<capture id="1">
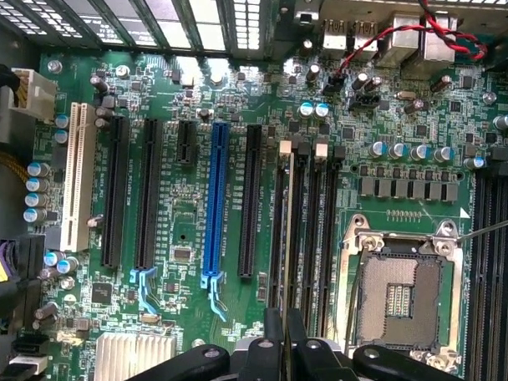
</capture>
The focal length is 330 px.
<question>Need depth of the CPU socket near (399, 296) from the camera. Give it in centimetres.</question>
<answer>20.1cm or so.</answer>
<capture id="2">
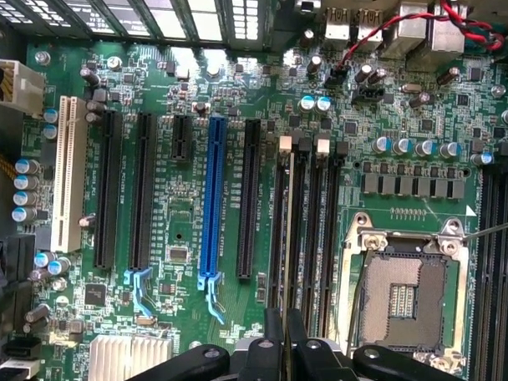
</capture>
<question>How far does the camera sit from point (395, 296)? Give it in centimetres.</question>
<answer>19.4cm, roughly.</answer>
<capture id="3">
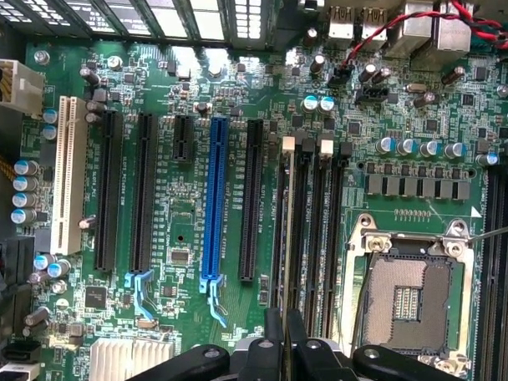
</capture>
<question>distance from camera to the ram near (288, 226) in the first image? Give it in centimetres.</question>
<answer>The ram near (288, 226) in the first image sits about 19.9cm away.</answer>
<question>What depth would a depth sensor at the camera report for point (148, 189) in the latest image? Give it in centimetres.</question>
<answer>Estimated at 19.1cm.</answer>
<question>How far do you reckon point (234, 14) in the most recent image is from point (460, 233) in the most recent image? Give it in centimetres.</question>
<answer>They're about 17.6cm apart.</answer>
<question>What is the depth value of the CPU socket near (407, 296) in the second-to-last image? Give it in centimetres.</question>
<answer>That's 19.5cm.</answer>
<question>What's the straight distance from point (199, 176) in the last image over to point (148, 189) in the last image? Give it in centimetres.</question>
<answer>Approximately 3.0cm.</answer>
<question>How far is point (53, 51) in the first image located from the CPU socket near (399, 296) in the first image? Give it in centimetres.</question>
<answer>Best guess: 26.3cm.</answer>
